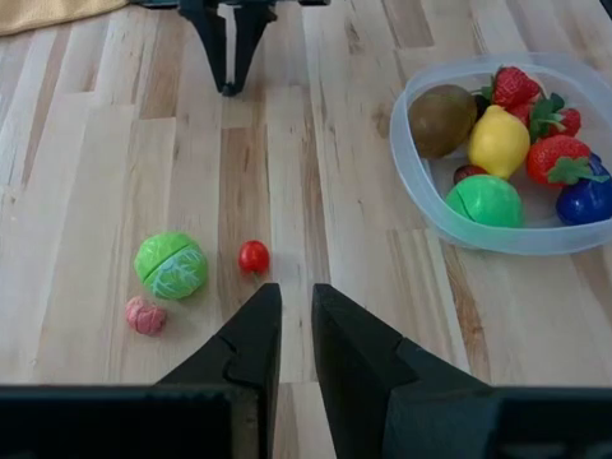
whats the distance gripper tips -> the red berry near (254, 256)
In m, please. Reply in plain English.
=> Straight-line range from the fingertips to the red berry near (254, 256): 0.19 m.
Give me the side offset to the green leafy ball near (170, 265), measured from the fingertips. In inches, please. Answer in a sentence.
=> The side offset from the fingertips to the green leafy ball near (170, 265) works out to 3 in to the left.
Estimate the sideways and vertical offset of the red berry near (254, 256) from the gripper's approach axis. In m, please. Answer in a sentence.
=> To line the gripper up with the red berry near (254, 256) in its own frame, it should move 0.02 m to the left and 0.06 m down.
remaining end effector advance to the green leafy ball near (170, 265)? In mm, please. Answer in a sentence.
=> The forward distance from the fingertips along the gripper's axis to the green leafy ball near (170, 265) is 158 mm.
